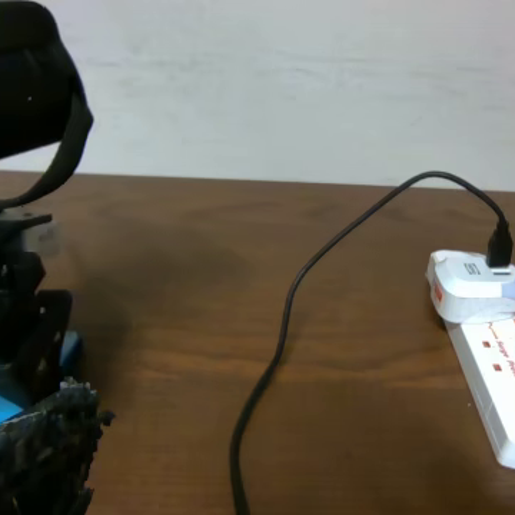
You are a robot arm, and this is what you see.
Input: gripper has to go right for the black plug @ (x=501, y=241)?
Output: Yep.
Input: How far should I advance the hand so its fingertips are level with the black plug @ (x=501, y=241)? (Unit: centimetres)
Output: That'd be 23.7 cm.
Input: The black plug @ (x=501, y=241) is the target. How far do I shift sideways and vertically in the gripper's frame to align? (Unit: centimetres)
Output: Move the gripper 13.3 cm to the right and 5.8 cm down.
